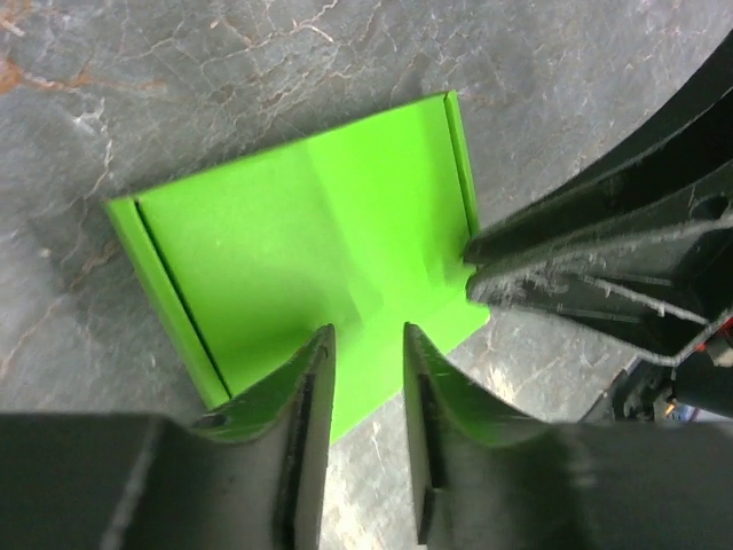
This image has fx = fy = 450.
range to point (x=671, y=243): 142 millimetres
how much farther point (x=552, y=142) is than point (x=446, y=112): 90 millimetres
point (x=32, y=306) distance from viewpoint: 125 millimetres
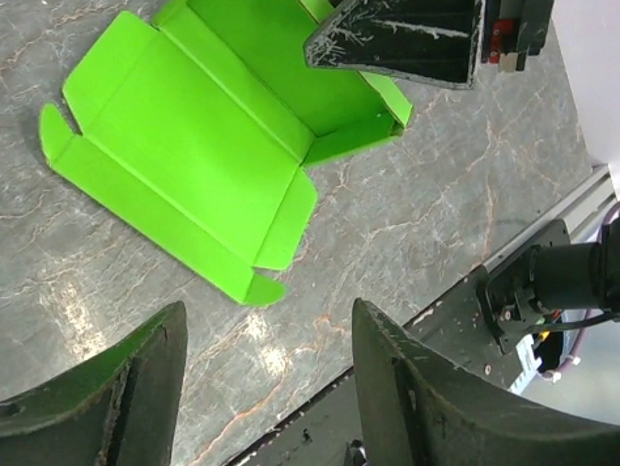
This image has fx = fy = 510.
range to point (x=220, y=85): 300 millimetres
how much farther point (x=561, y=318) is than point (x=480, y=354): 96 millimetres
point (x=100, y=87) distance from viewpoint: 247 millimetres
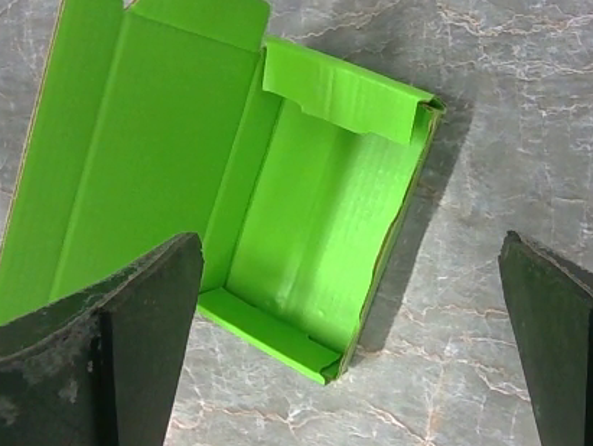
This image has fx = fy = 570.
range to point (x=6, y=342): 86 millimetres
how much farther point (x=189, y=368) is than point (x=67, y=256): 118 millimetres
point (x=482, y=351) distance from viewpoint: 231 millimetres
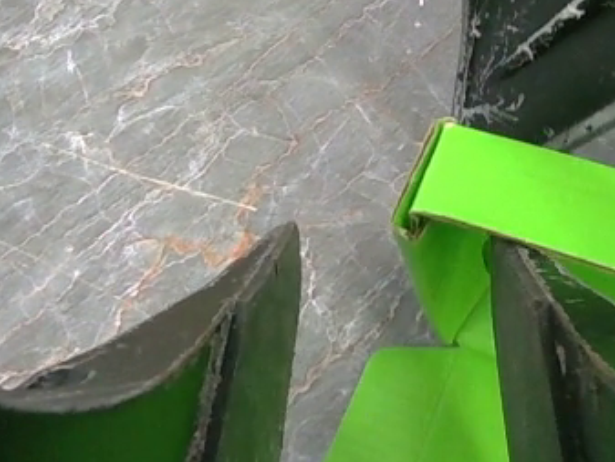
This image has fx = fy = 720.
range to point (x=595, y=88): 141 millimetres
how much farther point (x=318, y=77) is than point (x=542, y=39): 112 millimetres
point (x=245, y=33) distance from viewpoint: 276 millimetres
